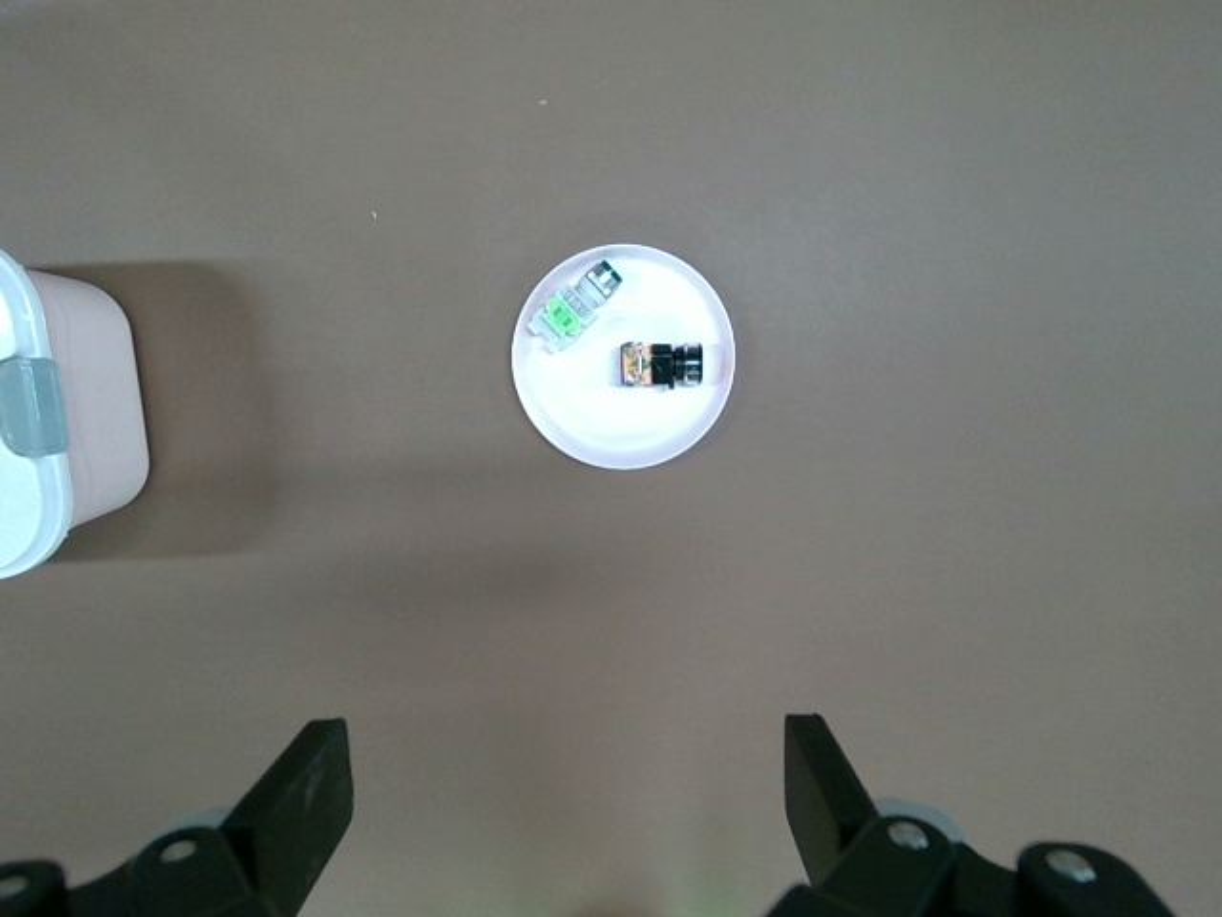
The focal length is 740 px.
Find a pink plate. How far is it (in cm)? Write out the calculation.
Pixel: (611, 430)
Edge pixels: (510, 357), (736, 357)
Size in the image = 736 - 510 = 226 px
True size ~ 18.7 cm
Depth = focal length * true size / size in the image = 740 * 18.7 / 226 = 61.2 cm
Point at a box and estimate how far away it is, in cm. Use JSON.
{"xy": [60, 421], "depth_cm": 50.1}
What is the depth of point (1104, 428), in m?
0.625
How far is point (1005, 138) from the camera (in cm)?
59.3
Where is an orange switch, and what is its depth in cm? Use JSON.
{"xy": [663, 362], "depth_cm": 61.2}
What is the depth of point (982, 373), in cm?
62.1
